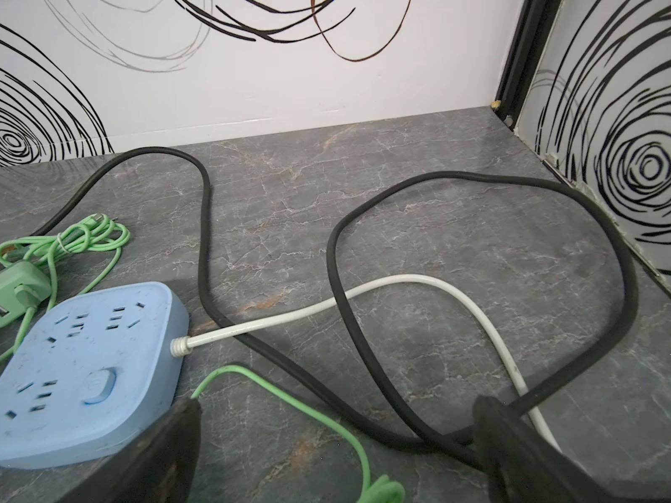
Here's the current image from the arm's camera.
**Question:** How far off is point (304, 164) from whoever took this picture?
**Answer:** 34.7 cm.

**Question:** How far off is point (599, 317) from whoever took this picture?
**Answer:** 18.8 cm.

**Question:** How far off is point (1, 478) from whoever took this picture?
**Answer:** 16.3 cm.

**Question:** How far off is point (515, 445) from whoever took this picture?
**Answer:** 7.4 cm.

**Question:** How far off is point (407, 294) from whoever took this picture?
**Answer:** 21.5 cm.

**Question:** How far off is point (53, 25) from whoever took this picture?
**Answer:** 35.4 cm.

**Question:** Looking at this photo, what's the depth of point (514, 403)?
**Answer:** 15.2 cm.

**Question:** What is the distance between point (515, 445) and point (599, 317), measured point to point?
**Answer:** 17.3 cm.

